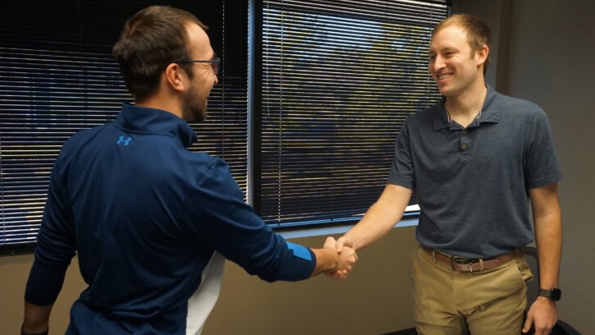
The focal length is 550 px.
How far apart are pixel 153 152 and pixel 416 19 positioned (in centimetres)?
289

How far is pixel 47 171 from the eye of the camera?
2775 millimetres

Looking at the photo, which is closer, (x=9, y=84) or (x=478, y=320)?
(x=478, y=320)

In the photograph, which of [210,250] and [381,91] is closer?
[210,250]

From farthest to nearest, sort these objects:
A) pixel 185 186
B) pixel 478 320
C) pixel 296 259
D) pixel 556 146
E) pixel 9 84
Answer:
pixel 556 146 → pixel 9 84 → pixel 478 320 → pixel 296 259 → pixel 185 186

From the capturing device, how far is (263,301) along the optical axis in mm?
3193

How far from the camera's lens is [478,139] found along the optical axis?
1.90 m

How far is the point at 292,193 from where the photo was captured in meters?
3.45

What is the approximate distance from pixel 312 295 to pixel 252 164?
88cm

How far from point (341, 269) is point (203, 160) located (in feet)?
2.58

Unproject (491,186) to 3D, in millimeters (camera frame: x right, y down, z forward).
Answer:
(664, 66, 1869)

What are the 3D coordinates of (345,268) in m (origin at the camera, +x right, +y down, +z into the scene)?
(0.17, 0.36, 1.93)

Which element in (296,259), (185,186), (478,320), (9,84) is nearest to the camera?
(185,186)

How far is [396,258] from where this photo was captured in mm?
3571

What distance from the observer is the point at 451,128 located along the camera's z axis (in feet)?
6.40

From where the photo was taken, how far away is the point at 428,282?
1990mm

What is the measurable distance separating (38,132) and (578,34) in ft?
9.62

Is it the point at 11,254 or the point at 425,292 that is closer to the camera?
the point at 425,292

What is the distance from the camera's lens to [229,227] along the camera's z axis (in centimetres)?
134

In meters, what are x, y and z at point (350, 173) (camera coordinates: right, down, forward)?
(0.36, 0.04, 3.65)

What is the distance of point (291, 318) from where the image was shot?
329 cm

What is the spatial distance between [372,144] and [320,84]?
0.56 metres

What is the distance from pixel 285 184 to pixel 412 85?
3.85 feet
